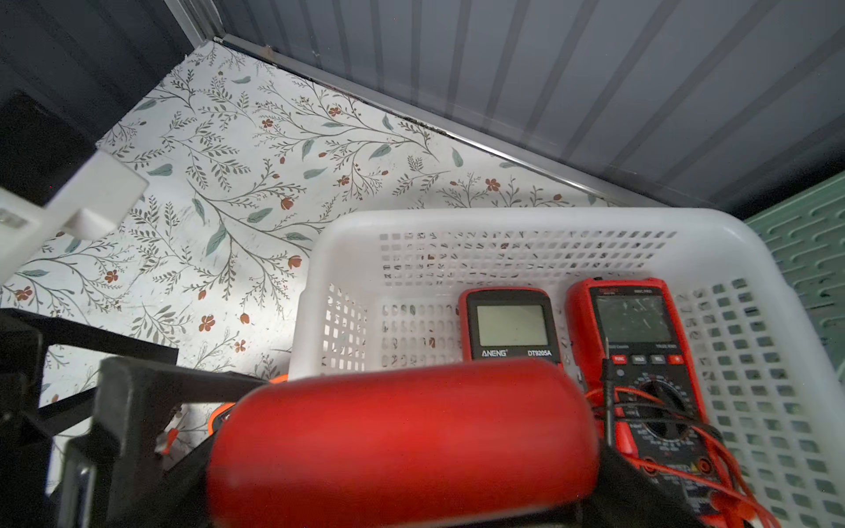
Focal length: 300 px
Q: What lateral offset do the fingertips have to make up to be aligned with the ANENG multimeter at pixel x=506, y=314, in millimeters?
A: Just about 88 mm right.
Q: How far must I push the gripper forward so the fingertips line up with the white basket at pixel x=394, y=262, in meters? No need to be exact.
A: Still 0.18 m.
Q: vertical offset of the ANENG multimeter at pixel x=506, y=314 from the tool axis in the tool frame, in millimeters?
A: You'd move 78 mm down.
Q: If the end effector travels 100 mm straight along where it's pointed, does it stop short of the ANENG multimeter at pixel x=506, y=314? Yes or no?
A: Yes
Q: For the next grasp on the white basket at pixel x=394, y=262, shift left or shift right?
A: Left.
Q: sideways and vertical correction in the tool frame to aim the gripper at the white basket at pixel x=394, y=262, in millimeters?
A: It's 17 mm left and 37 mm down.
